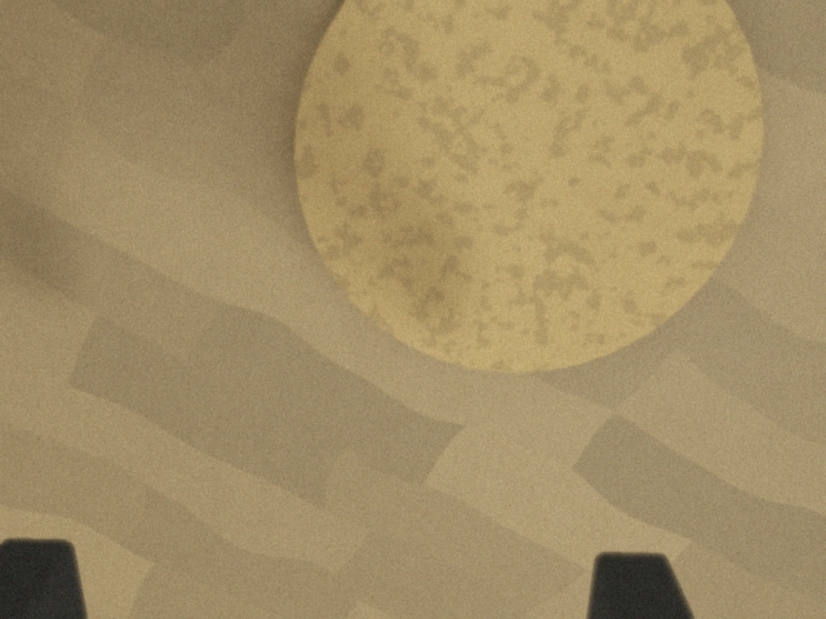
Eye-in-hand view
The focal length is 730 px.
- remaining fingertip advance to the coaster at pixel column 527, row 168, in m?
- Close to 0.071 meters.
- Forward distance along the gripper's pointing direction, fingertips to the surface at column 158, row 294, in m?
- The surface at column 158, row 294 is 0.077 meters ahead.
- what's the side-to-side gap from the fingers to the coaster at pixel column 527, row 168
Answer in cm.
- 3.2 centimeters to the right, roughly.
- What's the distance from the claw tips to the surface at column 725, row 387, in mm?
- I estimate 110 millimeters.
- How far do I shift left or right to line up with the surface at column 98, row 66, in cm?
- Close to 5.3 centimeters to the left.
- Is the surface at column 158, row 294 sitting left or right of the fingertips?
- From what I can see, left.
